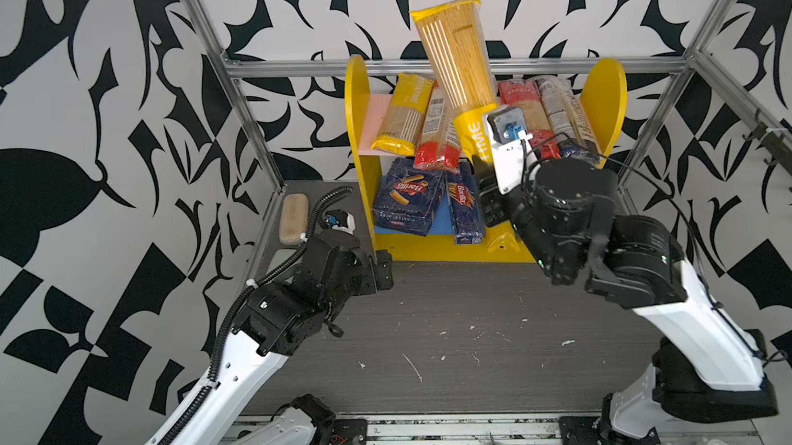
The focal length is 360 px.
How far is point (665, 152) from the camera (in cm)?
105.8
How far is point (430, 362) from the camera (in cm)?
85.4
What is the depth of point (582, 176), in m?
0.30
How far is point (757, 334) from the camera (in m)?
0.43
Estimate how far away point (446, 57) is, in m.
0.46
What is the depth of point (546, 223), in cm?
33.2
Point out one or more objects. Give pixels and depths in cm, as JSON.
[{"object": "blue Barilla pasta box", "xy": [406, 196], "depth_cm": 91.3}, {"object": "beige zipper case", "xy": [293, 212], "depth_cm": 109.4}]
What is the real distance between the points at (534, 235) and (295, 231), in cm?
84.9
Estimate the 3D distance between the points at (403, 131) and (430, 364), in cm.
53.1
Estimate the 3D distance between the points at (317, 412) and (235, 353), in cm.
31.6
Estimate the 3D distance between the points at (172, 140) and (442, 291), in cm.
71.5
